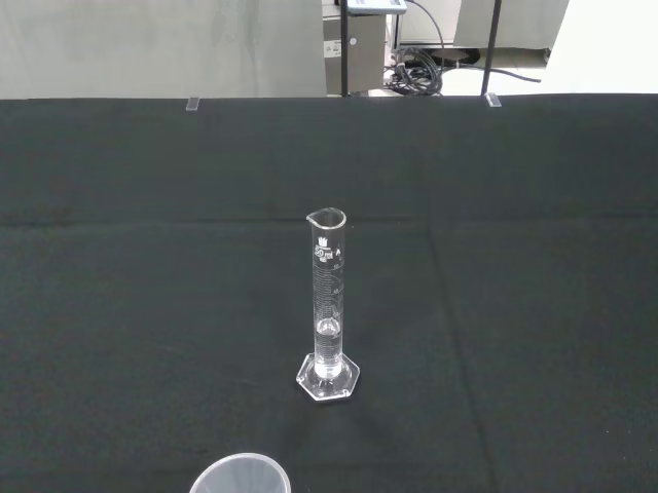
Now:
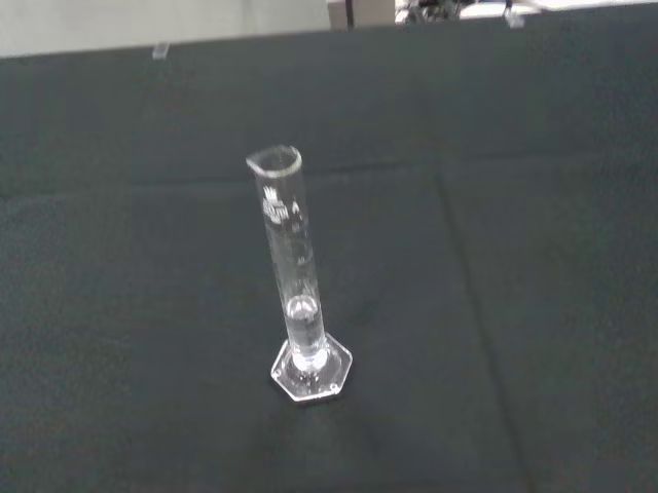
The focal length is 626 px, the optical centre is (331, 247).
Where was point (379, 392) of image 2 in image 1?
[381, 397]
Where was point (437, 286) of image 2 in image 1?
[426, 318]
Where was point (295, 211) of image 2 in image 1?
[337, 254]
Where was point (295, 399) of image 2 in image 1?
[316, 398]
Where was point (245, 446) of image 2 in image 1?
[277, 432]
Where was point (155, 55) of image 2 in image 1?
[188, 109]
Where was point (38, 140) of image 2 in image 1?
[91, 176]
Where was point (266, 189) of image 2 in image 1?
[320, 238]
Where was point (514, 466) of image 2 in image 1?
[481, 455]
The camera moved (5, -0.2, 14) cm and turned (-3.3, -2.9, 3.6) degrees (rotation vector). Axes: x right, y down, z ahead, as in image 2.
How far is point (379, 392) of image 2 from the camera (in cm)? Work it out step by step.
In image 1: (381, 397)
Lens distortion: small
Without the rotation = (381, 397) rotated by (3.3, 2.9, -3.6) degrees = (420, 356)
Shift in x = 420 - 379 = 41 px
Pixels from centre = 420 - 331 = 89 px
Depth = (focal length · move right - pixels from centre · move ahead) / shift = (626 · 5 - 89 · 14) / 41 = (3130 - 1246) / 41 = 1884 / 41 = 46.0 cm
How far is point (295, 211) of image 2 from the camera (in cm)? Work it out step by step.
In image 1: (337, 254)
Lens distortion: small
Without the rotation = (337, 254) rotated by (3.3, 2.9, -3.6) degrees = (368, 217)
Shift in x = 368 - 295 = 73 px
Pixels from centre = 368 - 331 = 37 px
Depth = (focal length · move right - pixels from centre · move ahead) / shift = (626 · 5 - 37 · 14) / 73 = (3130 - 518) / 73 = 2612 / 73 = 35.8 cm
